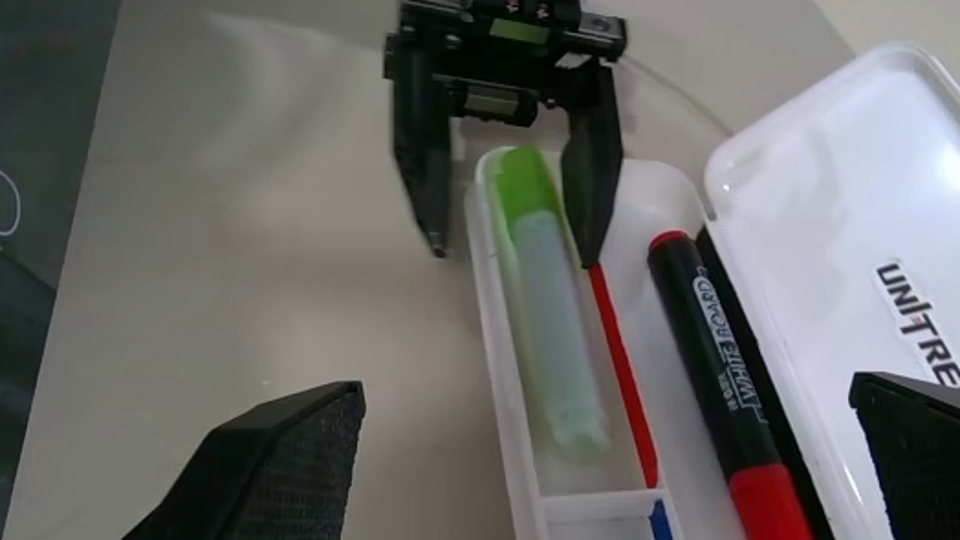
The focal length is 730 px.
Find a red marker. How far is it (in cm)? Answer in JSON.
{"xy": [764, 495], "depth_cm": 21.9}
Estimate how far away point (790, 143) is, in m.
0.281
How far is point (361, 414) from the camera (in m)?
0.102
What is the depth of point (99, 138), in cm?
25.4
